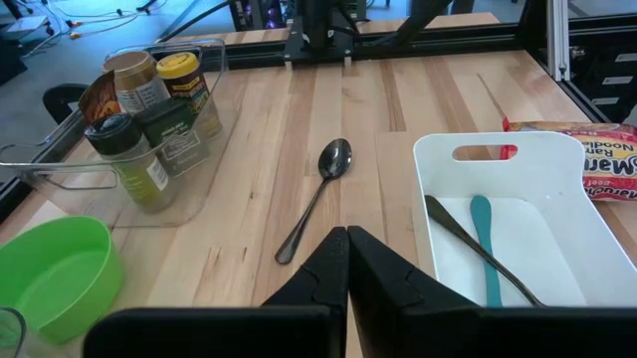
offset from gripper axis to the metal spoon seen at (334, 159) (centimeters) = right 0.6 / down 4.9
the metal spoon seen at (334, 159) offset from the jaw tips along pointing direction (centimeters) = 27.0
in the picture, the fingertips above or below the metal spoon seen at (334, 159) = below
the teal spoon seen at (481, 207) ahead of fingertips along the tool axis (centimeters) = 20.1
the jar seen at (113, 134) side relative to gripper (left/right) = left
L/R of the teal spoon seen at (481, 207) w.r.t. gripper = right
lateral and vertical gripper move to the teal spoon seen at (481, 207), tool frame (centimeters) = right 15.2 / down 7.9
